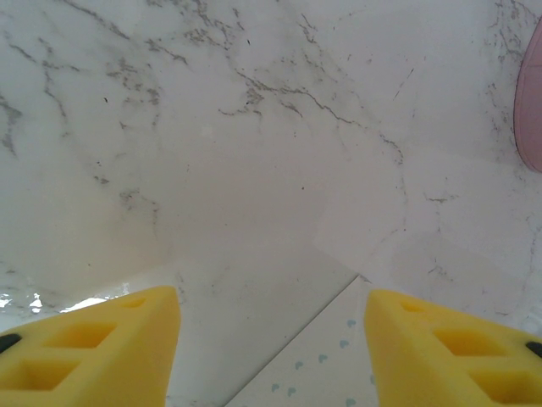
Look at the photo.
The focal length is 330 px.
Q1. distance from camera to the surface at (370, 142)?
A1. Approximately 0.127 m.

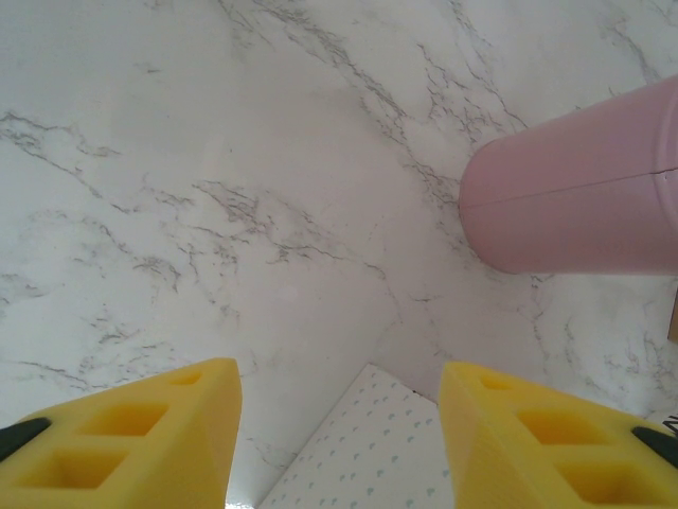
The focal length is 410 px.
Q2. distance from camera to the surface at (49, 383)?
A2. Approximately 0.207 m.

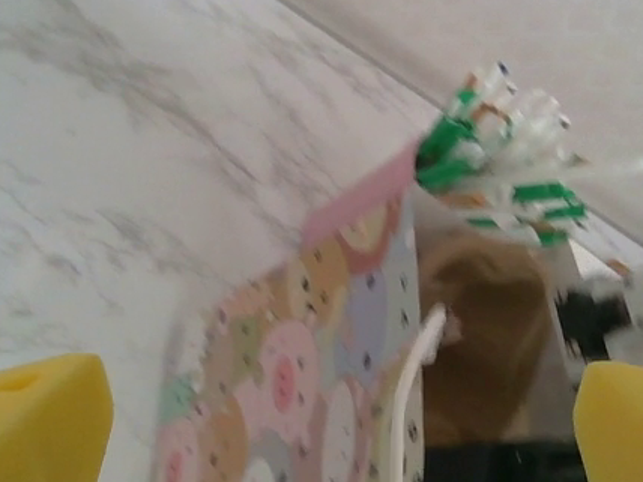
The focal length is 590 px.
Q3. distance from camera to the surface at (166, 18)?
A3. Approximately 0.550 m.

